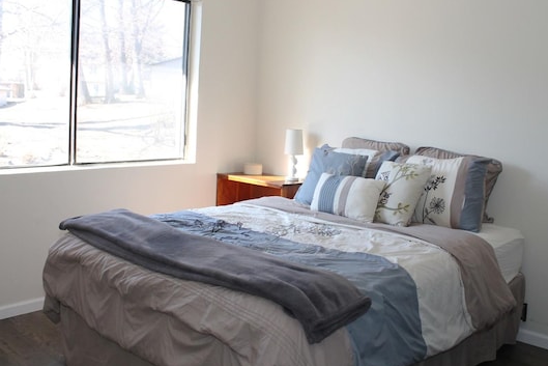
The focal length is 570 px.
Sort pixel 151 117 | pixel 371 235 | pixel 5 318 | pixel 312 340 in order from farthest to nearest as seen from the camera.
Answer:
pixel 151 117 → pixel 5 318 → pixel 371 235 → pixel 312 340

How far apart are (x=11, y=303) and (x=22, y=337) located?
1.21ft

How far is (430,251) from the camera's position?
2645 mm

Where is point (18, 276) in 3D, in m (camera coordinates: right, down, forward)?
(-1.58, 0.57, 3.52)

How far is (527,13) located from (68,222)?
9.11 feet

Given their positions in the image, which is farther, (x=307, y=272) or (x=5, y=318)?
(x=5, y=318)

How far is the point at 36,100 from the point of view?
360 cm

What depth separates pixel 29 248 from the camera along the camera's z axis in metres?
3.54

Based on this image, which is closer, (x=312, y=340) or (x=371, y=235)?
(x=312, y=340)

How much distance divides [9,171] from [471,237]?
8.93 ft

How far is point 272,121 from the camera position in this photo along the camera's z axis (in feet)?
15.4

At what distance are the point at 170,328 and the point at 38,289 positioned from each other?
1.92m

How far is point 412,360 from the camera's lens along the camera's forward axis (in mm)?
2197

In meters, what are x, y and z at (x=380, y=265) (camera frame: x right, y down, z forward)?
(0.45, 0.35, 2.36)

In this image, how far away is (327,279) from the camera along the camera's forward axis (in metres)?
2.04

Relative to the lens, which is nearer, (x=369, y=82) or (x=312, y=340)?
(x=312, y=340)

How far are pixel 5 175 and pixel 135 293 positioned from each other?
162 cm

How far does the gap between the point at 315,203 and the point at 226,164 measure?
1.41 meters

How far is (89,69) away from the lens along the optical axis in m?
3.82

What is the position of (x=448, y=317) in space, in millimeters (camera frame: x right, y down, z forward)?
(752, 582, 2446)

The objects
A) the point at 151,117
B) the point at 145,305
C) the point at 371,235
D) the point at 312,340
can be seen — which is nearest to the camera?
the point at 312,340

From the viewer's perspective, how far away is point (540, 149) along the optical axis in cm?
323

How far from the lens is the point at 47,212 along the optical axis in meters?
3.60
